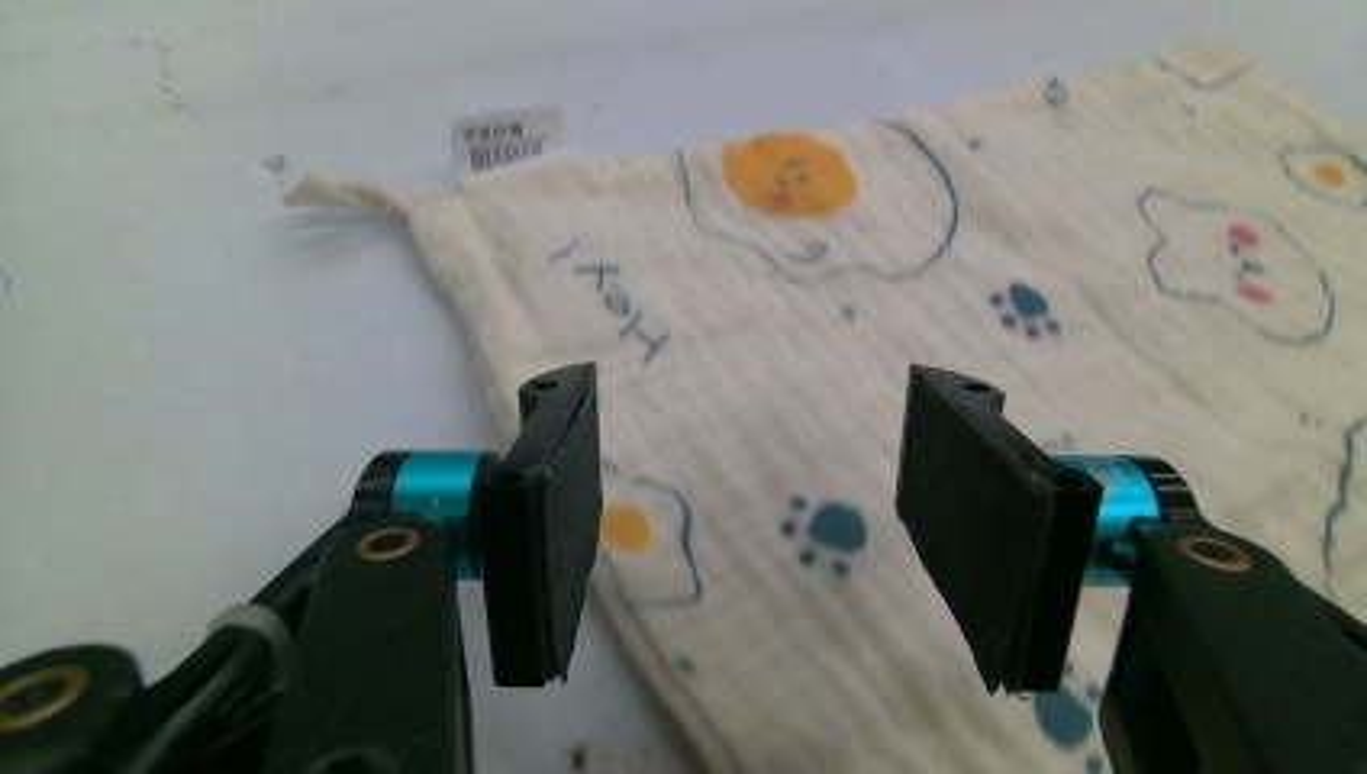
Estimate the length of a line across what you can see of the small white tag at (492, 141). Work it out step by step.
True size ≈ 3.1 cm
Edges: (454, 151), (563, 124)
Apparent size = √((563 - 454)² + (151 - 124)²) = 112 px
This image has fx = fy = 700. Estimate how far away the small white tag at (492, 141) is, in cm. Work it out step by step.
Depth = focal length · true size / apparent size = 700 · 3.1 / 112 = 19.4 cm
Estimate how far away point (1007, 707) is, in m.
0.11
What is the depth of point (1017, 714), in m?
0.11
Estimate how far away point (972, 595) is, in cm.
8.4
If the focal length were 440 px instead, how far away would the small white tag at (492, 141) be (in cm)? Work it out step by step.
Depth = focal length · true size / apparent size = 440 · 3.1 / 112 = 12.2 cm
